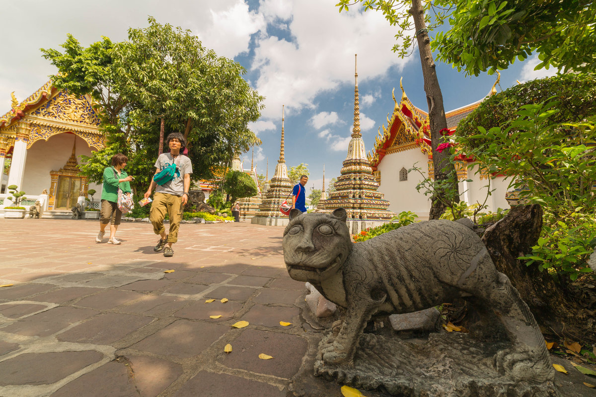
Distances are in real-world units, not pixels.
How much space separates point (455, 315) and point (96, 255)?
508 centimetres

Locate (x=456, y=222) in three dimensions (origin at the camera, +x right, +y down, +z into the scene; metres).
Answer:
(0.87, 0.13, 1.35)

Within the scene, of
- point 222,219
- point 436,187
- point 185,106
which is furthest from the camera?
point 222,219

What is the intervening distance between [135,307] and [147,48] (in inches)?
570

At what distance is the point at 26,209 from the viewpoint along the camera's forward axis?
47.1ft

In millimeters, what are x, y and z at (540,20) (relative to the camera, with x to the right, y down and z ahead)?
(1869, -1375, 1884)

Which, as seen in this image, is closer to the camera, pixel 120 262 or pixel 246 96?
pixel 120 262

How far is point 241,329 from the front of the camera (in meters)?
1.75

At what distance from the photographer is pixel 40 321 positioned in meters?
1.76

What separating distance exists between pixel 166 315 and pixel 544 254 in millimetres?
2741

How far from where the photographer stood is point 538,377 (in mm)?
1088

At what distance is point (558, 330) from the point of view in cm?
169

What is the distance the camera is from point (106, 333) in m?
1.63

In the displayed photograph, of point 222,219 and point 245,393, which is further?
point 222,219

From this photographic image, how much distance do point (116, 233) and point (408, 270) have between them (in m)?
8.66

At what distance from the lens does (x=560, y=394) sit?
1.10 m

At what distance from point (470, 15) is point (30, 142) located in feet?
75.2

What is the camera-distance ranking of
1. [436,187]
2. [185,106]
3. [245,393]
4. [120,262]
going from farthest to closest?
[185,106] → [120,262] → [436,187] → [245,393]

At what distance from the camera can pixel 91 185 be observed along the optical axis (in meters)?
18.9

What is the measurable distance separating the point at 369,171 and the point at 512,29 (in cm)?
1032

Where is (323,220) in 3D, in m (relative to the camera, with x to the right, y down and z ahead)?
(0.13, 0.11, 1.27)

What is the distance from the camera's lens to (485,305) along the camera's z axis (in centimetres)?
123
